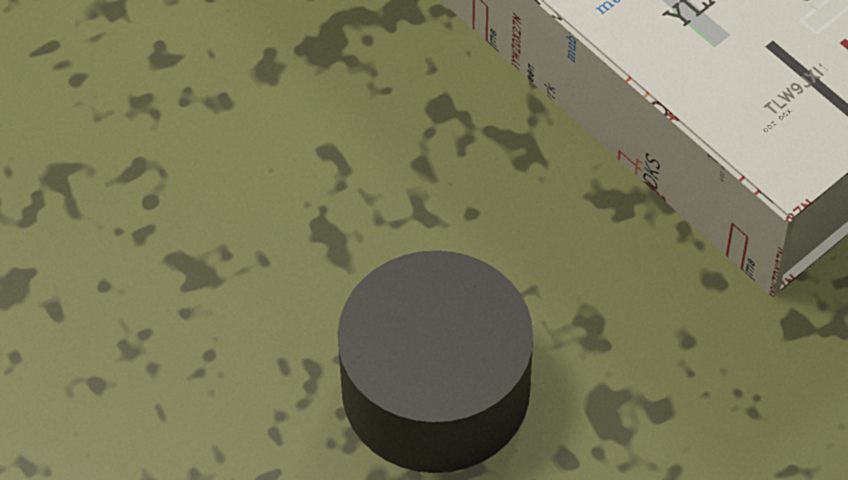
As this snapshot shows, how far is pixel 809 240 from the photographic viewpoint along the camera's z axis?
0.56 metres

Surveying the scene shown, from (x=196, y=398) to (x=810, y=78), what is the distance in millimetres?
141

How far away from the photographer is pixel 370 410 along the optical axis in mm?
532

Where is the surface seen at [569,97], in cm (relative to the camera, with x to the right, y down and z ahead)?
(3.1, -3.1, 58.3)

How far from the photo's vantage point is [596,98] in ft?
1.88

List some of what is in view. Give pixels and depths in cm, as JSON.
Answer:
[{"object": "cap", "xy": [435, 361], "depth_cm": 53.2}]

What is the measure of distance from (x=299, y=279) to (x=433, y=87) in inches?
2.19

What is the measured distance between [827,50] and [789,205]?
0.04 metres

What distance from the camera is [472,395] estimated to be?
528mm

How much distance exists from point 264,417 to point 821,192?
12.1 cm

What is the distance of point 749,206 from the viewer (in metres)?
0.55

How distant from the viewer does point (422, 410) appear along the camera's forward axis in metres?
0.53

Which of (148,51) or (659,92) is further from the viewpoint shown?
(148,51)

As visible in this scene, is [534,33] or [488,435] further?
[534,33]

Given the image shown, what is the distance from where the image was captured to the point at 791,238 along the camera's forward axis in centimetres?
55.4

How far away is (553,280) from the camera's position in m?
0.57

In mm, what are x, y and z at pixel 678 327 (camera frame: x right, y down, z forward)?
(52, 18, 562)
